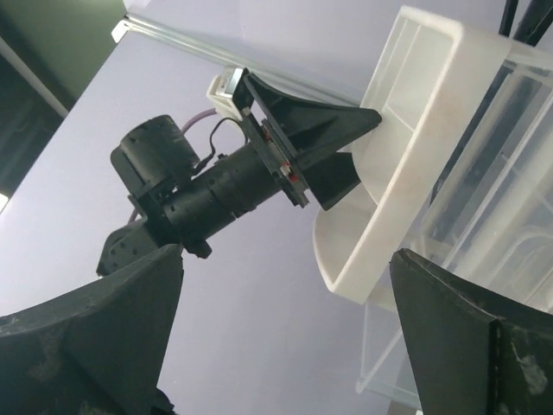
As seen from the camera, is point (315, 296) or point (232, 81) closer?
point (232, 81)

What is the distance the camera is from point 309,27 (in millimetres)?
811

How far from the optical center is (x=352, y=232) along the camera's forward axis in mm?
388

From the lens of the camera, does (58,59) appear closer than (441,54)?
No

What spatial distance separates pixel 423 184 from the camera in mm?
260

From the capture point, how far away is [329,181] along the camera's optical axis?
38.6 centimetres

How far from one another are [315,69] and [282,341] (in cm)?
63.2

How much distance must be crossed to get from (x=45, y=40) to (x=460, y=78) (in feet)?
8.428

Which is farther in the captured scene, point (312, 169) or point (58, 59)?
point (58, 59)

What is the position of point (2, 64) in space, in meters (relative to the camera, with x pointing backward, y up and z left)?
(-2.417, 0.899, 1.723)

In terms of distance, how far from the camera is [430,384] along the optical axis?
0.105m

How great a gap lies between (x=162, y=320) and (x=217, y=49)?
960 mm

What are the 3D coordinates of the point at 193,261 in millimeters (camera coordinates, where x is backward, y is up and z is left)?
(-840, -121, 184)

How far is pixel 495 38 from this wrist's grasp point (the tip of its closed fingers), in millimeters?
186

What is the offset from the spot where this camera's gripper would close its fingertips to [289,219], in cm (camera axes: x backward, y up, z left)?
(-72.0, -0.7, -2.7)

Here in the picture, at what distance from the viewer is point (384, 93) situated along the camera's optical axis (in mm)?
374

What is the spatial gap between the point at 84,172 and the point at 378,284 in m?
0.797

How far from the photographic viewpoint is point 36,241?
32.87 inches

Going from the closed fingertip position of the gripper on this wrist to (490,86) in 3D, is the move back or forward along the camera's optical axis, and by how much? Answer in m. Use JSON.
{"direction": "forward", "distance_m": 0.085}

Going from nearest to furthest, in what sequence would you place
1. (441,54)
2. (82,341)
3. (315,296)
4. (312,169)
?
(82,341) < (441,54) < (312,169) < (315,296)

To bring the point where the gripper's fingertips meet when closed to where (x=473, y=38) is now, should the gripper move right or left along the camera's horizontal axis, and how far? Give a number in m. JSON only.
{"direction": "right", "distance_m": 0.112}

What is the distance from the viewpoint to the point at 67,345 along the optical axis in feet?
0.247

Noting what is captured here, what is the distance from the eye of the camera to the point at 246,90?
0.352m

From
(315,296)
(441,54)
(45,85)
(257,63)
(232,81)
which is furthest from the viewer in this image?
(45,85)

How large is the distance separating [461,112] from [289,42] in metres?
0.718

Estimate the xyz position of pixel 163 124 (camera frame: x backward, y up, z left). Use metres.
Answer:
(-0.351, 0.077, 0.104)

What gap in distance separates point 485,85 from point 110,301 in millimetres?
235
